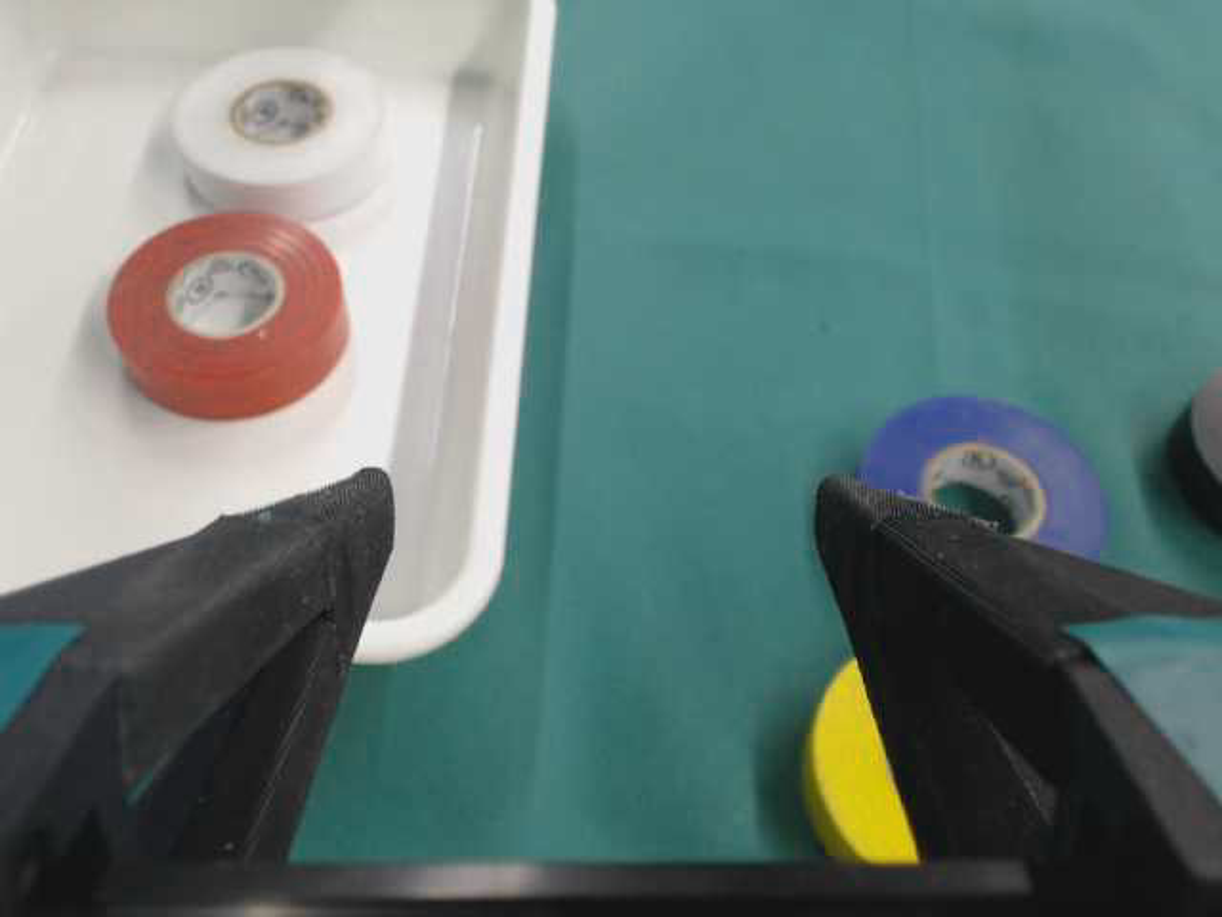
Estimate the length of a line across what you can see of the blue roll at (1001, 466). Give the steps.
Real span ≈ 7.0 cm
Opposite edges: (884, 425), (1104, 502)
Apparent span = √((1104 − 884)² + (502 − 425)²) = 233 px
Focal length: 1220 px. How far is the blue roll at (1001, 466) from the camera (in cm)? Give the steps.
Distance from the camera = focal length × real span ÷ apparent span = 1220 × 7.0 ÷ 233 = 36.7 cm
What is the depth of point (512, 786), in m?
0.33
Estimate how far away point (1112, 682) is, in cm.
9.2
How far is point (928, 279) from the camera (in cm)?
43.8
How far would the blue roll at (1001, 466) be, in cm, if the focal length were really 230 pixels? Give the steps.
Distance from the camera = focal length × real span ÷ apparent span = 230 × 7.0 ÷ 233 = 6.9 cm
